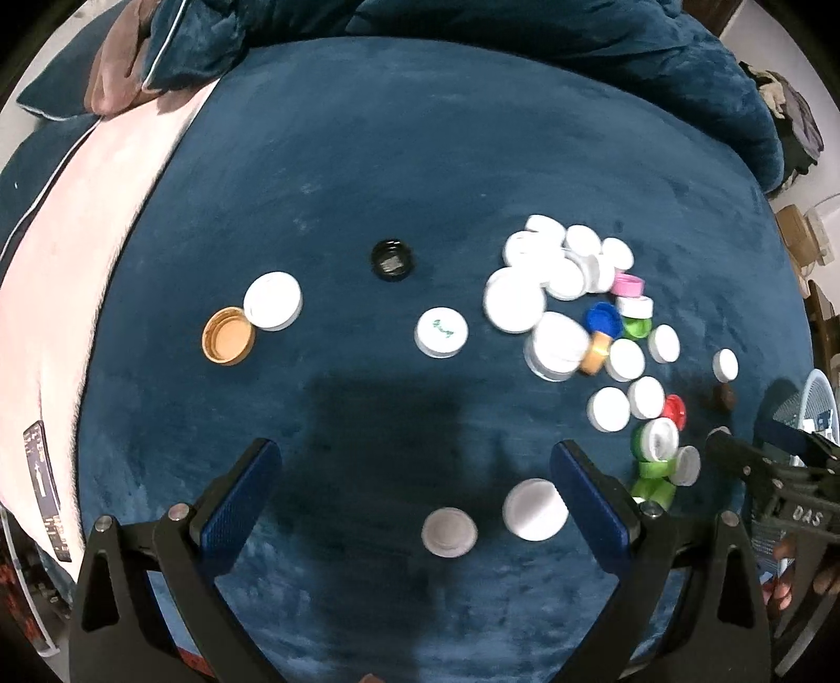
Query: In a horizontally mirrored copy of this shot, the black lid seen at [392, 259] sits on which side of the white lid seen at [535, 510], right or left?
Result: right
Query: If the image were wrongly displayed as its mirror image, which way would one look from the white lid seen at [535, 510] to find the black lid seen at [392, 259], right or left?
Result: right
